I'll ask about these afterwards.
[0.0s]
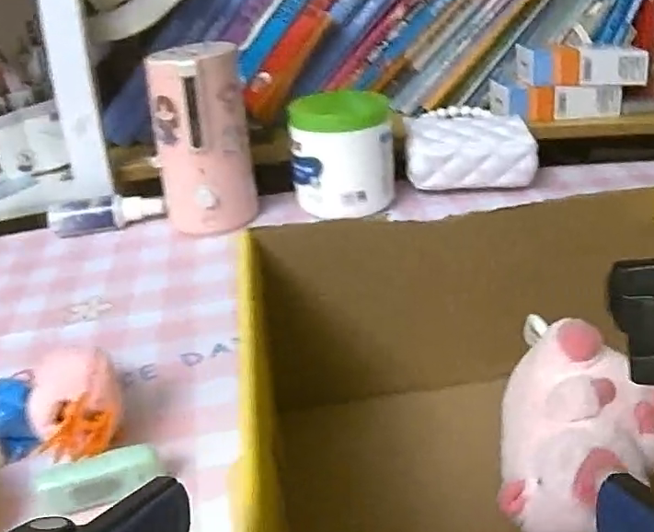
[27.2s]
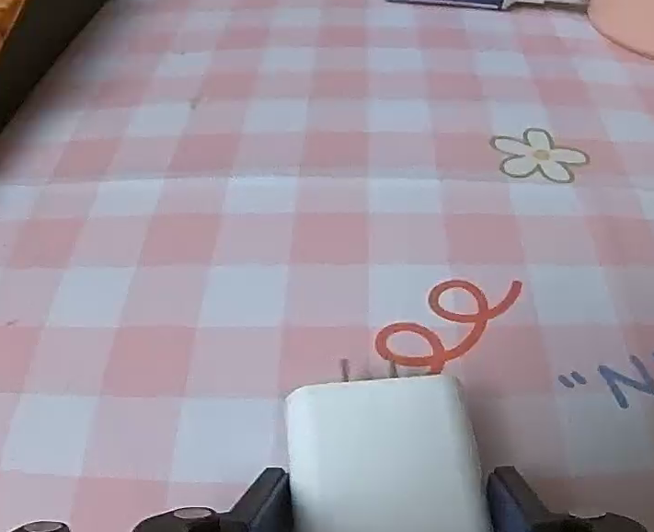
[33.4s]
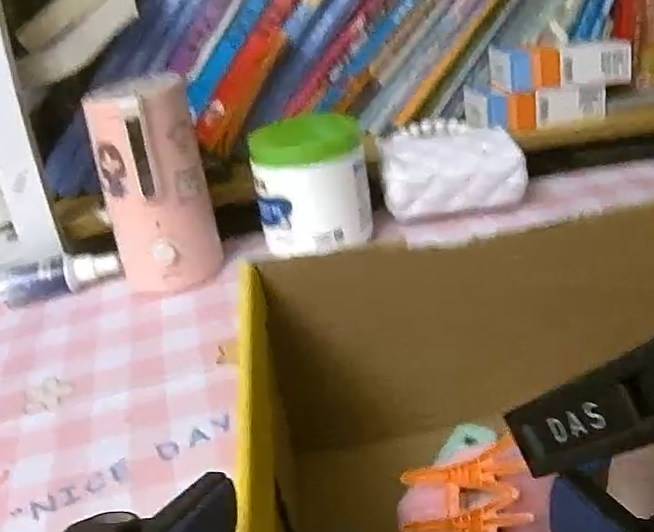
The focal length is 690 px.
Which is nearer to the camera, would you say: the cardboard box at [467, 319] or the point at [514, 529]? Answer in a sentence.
The point at [514, 529] is closer to the camera.
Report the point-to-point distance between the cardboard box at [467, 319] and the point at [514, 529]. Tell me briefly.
About 0.126 metres apart.
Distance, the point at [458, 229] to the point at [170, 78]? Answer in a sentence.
They're about 0.276 metres apart.
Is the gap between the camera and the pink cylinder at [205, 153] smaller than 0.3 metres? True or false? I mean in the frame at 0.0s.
false
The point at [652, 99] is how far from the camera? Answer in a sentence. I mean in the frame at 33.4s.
I'd estimate 0.725 metres.
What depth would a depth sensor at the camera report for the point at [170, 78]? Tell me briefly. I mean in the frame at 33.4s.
0.539 metres from the camera.
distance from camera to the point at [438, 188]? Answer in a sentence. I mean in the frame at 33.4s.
I'd say 0.586 metres.
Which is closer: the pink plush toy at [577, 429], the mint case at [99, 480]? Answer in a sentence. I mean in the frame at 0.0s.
It looks like the pink plush toy is nearer.
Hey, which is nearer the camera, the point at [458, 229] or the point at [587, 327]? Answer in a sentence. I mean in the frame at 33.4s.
The point at [587, 327] is closer to the camera.
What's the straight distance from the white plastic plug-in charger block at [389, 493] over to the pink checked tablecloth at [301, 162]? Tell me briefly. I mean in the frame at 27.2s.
0.165 metres or so.
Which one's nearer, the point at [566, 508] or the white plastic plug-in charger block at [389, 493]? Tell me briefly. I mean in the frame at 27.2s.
The white plastic plug-in charger block at [389, 493].
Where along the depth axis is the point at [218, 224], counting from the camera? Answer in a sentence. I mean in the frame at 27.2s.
I'd estimate 0.248 metres.
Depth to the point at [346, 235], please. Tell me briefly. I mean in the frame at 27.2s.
Depth: 0.242 metres.
